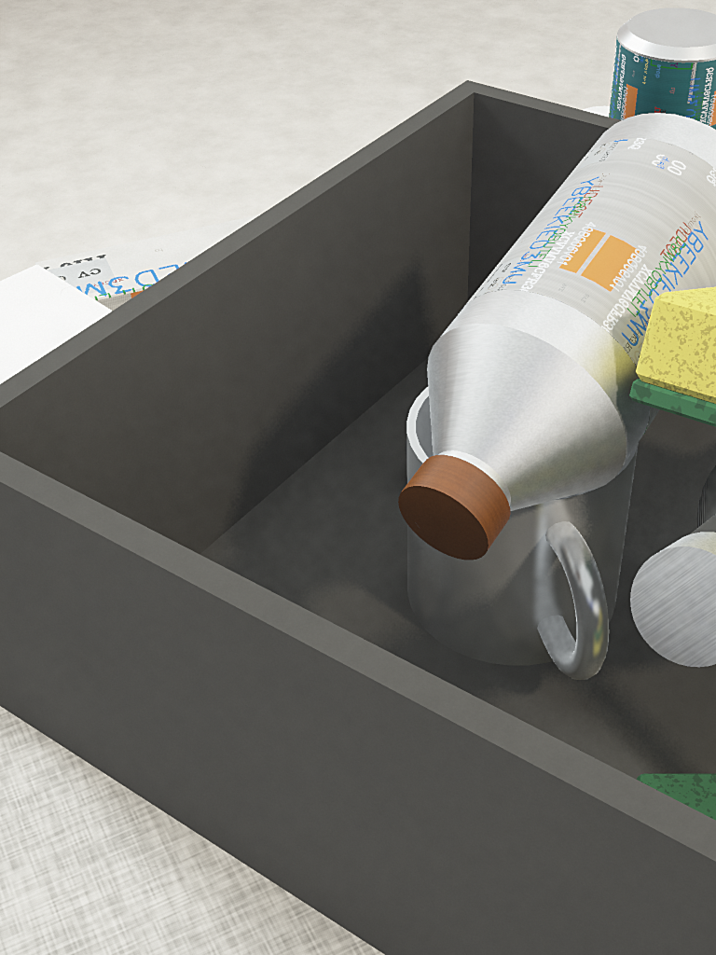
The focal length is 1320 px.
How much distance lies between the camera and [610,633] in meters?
0.48

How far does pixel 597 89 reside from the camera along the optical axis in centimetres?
266.5

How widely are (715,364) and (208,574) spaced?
148 mm

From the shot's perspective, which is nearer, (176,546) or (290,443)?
(176,546)

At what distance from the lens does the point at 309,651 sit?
1.049ft

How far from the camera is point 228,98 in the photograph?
105.43 inches

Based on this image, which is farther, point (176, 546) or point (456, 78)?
point (456, 78)

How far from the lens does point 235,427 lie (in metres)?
0.50

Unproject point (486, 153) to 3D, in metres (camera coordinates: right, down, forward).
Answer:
(0.056, -0.141, 0.572)

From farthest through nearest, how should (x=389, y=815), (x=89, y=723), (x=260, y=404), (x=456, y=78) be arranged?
(x=456, y=78) → (x=260, y=404) → (x=89, y=723) → (x=389, y=815)

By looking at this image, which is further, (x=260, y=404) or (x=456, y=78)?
(x=456, y=78)

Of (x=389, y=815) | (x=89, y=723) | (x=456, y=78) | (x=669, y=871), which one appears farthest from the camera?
(x=456, y=78)

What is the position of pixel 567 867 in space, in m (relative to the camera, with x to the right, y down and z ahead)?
(0.048, 0.090, 0.303)

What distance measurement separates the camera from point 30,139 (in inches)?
100.67

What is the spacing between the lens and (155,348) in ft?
1.46

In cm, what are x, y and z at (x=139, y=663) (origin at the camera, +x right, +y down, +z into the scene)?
(-6.3, 5.3, 37.8)

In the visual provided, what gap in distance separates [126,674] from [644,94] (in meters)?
0.35

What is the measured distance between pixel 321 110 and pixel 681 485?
2.22 meters

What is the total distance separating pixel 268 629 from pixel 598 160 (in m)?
0.20

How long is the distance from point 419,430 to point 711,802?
0.523 feet

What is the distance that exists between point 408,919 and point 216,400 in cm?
20.5

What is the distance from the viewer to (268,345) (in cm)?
50.1

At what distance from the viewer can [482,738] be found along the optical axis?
0.30 metres
